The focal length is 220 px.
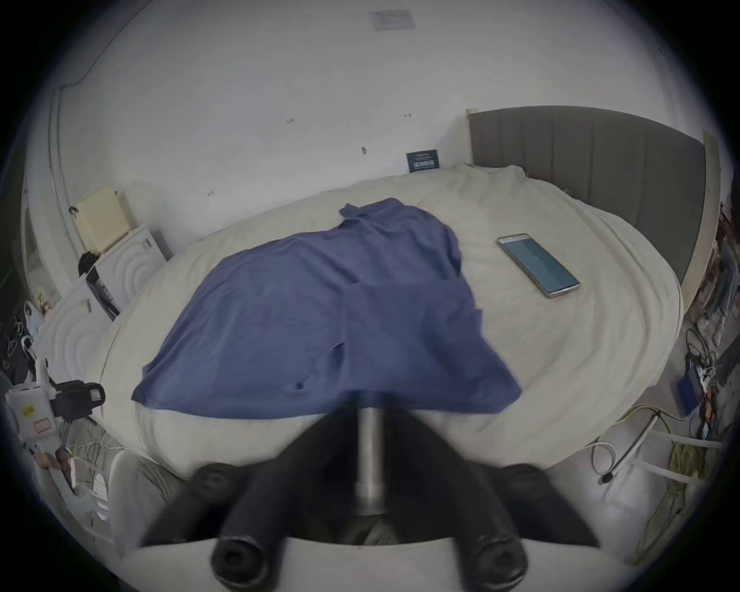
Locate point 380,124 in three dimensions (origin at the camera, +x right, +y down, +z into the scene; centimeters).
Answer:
(5.6, -90.1, 92.3)

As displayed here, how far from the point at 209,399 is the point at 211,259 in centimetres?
63.3

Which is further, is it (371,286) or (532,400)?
(371,286)

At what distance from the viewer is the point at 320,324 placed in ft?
0.973

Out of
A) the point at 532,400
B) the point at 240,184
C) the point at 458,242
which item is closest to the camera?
the point at 532,400

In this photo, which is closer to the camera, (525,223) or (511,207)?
(525,223)

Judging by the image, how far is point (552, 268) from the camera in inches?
10.66

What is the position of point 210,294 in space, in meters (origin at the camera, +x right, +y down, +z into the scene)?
(-0.388, -0.005, 0.442)

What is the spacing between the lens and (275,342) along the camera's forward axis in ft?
0.945

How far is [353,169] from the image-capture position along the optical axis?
1.068 m

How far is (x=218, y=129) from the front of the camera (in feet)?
2.678

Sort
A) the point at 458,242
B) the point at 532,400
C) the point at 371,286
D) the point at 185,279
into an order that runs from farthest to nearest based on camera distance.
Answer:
the point at 185,279 > the point at 458,242 > the point at 371,286 > the point at 532,400

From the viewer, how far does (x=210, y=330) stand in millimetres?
338

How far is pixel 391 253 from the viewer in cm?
38.0

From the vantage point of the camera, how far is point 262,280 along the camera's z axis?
424 millimetres

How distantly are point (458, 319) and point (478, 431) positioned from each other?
0.411 ft

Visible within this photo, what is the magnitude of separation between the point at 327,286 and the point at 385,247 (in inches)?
5.11

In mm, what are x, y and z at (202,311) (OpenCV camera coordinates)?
(-373, 34, 394)

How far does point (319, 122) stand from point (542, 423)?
1345 mm

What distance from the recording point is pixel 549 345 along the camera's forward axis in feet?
0.636

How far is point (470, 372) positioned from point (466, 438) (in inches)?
2.45

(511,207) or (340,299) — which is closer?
(340,299)

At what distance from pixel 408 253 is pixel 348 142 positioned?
0.971 m
